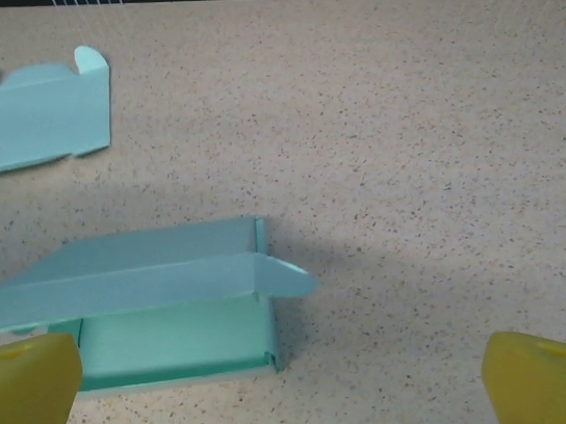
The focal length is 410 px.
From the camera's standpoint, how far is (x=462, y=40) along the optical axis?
48.7 cm

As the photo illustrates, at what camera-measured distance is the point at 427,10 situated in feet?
1.74

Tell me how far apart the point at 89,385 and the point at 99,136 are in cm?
25.8

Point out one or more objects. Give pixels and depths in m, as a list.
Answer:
- box (148, 282): 0.189 m

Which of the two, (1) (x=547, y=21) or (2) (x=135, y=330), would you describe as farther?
(1) (x=547, y=21)

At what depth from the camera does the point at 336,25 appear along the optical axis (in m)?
0.53

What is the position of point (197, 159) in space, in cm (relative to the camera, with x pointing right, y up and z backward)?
(-8.5, 5.2, -40.0)

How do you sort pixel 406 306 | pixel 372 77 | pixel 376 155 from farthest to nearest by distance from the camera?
pixel 372 77, pixel 376 155, pixel 406 306

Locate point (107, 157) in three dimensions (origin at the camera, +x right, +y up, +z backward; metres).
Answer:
(-0.180, 0.056, -0.411)

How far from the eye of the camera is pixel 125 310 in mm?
171

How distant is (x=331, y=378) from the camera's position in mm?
274

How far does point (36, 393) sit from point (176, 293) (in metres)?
0.10

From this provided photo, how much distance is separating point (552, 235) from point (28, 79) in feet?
1.94

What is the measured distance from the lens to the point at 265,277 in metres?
0.18

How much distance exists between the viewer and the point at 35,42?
1.830ft

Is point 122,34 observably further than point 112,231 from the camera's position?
Yes

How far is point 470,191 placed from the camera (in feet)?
1.17

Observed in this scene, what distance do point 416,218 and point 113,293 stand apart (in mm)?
248
